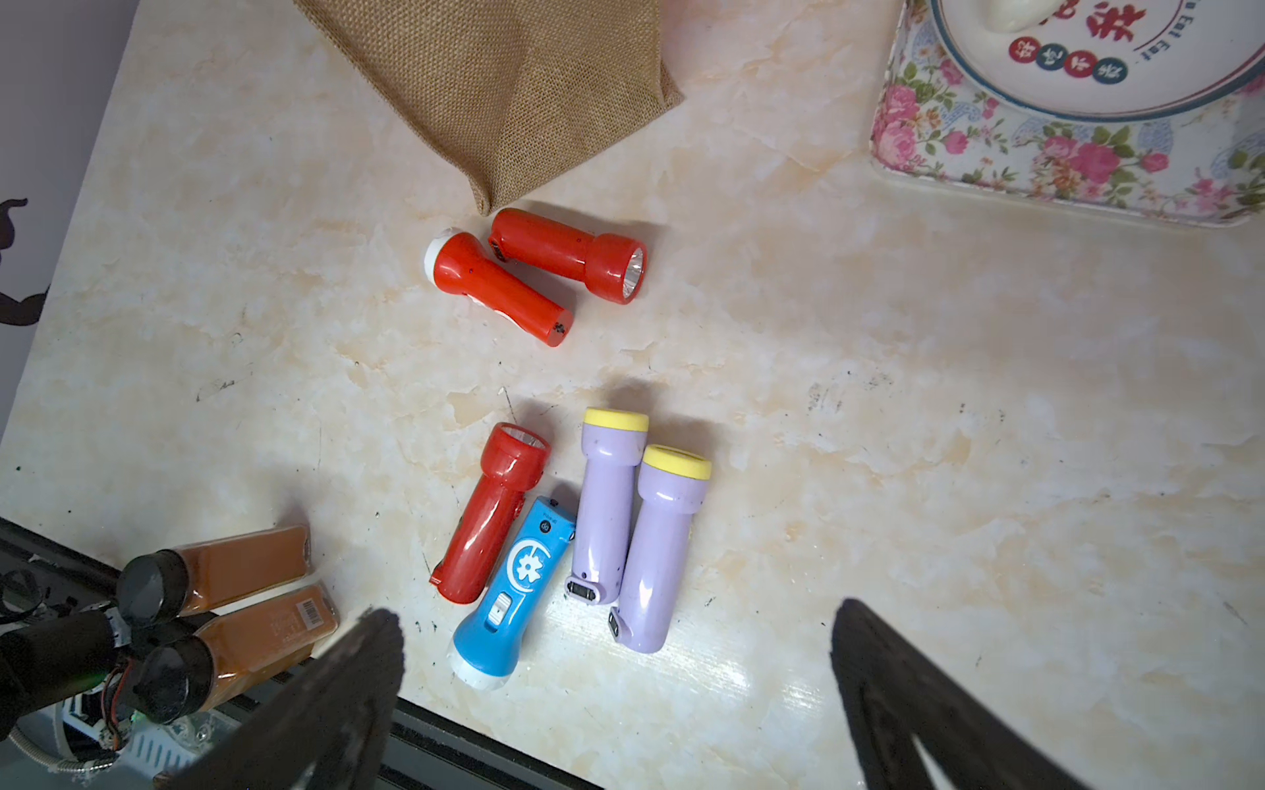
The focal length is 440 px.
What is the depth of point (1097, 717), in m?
0.26
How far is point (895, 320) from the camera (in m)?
0.31
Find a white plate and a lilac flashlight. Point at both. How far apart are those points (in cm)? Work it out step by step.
White plate: pixel (1113, 61), depth ≈ 28.8 cm
Lilac flashlight: pixel (674, 478), depth ≈ 28.1 cm
Gap across the image ≈ 38.3 cm
Depth gap = 28.8 - 28.1 = 0.7 cm
Straight-line distance = √(gap across the image² + depth gap²) = √(38.3² + 0.7²) = 38.3 cm
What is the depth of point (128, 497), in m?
0.43
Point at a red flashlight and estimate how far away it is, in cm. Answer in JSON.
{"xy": [516, 451], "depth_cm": 30.7}
